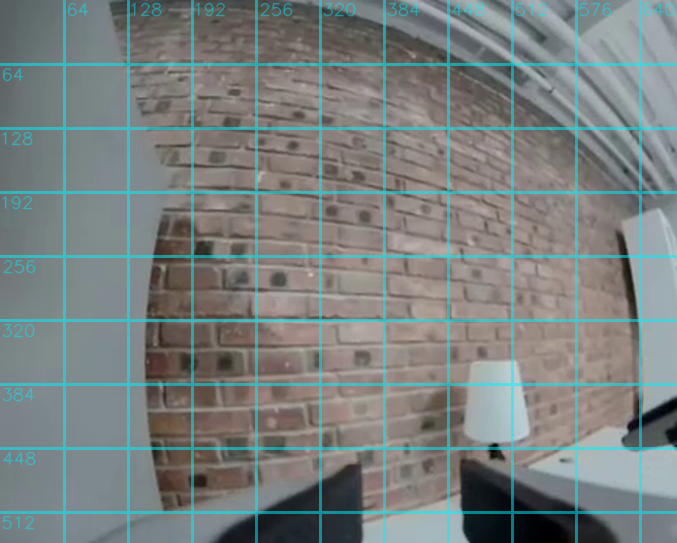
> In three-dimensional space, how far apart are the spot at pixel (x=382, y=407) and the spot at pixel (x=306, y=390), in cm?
18.1 centimeters
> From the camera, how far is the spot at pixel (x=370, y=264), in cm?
63.9 centimeters
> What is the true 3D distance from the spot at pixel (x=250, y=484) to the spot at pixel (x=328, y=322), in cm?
38.4 centimeters
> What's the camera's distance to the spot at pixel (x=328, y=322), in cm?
57.4 centimeters
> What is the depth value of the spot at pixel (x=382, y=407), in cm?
53.7 centimeters
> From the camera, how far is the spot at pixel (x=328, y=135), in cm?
72.3 centimeters
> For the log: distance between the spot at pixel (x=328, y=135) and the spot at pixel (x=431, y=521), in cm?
101.1 centimeters
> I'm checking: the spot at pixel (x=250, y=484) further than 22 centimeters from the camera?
Yes
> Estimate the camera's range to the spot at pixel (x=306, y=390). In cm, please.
51.9 centimeters
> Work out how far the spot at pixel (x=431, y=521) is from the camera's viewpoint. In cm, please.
40.0 centimeters
